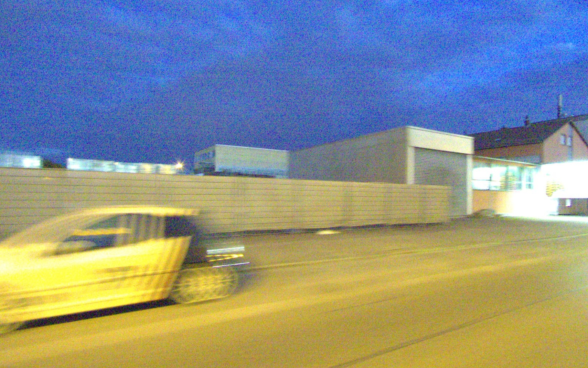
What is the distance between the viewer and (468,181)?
24.5 metres

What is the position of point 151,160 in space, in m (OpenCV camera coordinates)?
(-21.31, -3.43, 50.94)

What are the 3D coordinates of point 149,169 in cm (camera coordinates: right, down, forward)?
(-2147, -208, 5035)

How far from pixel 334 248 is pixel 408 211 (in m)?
8.02

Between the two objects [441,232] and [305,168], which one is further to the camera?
[305,168]

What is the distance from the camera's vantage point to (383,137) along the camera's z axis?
2294cm

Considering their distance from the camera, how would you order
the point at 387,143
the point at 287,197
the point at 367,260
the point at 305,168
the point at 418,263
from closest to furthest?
the point at 418,263, the point at 367,260, the point at 287,197, the point at 387,143, the point at 305,168

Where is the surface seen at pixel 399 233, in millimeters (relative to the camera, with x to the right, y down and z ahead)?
(4498, 1997, 14307)

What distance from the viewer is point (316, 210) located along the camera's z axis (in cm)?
1380

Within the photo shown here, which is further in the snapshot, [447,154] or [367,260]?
[447,154]

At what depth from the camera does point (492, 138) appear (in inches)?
1846

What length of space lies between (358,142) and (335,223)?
11993 mm

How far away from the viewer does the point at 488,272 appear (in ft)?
23.4

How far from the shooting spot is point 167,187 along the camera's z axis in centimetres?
1077

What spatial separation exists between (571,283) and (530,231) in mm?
12273

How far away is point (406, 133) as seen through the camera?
21.2 meters

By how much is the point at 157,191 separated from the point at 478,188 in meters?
27.5

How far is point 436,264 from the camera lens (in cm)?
808

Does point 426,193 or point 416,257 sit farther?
point 426,193

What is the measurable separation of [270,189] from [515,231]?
1220 cm

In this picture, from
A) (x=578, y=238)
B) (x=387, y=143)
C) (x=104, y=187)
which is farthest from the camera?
(x=387, y=143)

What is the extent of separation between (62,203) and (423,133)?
774 inches

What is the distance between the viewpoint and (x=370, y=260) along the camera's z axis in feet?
28.9
